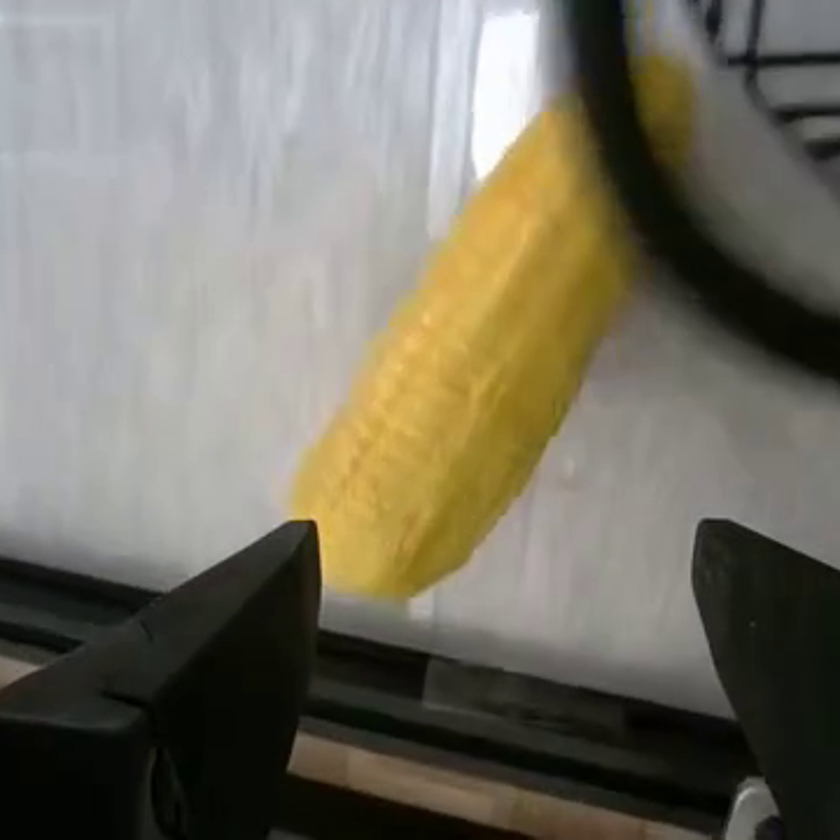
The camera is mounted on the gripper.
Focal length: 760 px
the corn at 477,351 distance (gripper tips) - 41 millimetres
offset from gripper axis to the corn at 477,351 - 3 millimetres to the left / 22 millimetres up
